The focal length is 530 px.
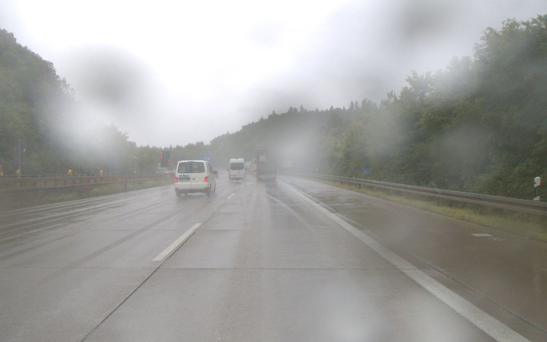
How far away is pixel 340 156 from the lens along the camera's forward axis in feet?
231

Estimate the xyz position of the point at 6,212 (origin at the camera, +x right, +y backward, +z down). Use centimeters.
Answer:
(-1044, -2082, 156)

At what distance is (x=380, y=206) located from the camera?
118 feet

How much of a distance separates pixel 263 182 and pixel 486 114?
44424 millimetres

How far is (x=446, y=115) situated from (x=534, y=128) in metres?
10.2

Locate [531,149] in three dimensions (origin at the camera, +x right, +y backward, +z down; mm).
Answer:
(11492, -23462, -933)

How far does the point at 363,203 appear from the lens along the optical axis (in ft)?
118

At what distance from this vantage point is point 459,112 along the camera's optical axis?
28867 mm

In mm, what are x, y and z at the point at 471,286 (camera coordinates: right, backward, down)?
(2601, -6937, 1441)

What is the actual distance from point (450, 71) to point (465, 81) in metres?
11.6

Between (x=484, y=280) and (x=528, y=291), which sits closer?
(x=528, y=291)

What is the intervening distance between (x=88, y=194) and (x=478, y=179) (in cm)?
2172

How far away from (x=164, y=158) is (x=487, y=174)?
49.2 meters

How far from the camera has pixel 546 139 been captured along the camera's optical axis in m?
19.2

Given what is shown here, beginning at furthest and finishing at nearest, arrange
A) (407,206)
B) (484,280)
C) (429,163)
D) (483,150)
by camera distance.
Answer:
(429,163), (483,150), (407,206), (484,280)

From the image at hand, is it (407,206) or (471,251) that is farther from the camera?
(407,206)

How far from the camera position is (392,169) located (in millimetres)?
42303

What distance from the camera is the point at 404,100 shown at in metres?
40.3

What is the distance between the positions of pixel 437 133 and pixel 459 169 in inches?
111

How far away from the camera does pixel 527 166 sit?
2344 cm

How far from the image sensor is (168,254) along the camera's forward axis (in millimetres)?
9652

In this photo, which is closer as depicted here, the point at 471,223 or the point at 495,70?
the point at 471,223

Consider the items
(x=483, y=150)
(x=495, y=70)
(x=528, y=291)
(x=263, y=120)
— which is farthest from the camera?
(x=263, y=120)
